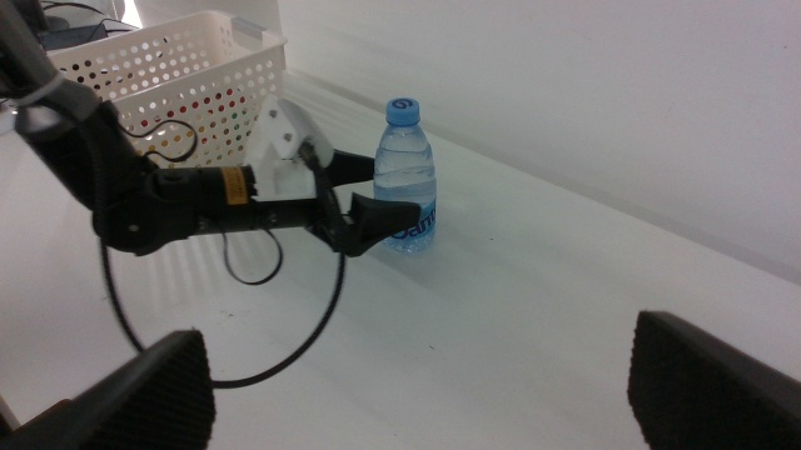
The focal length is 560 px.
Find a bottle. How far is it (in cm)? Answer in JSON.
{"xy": [404, 176], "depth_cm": 54.8}
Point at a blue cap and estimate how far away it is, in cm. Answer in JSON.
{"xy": [402, 106], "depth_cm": 52.3}
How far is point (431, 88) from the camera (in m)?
0.822
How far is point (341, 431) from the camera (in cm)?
43.6
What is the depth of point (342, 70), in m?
0.935
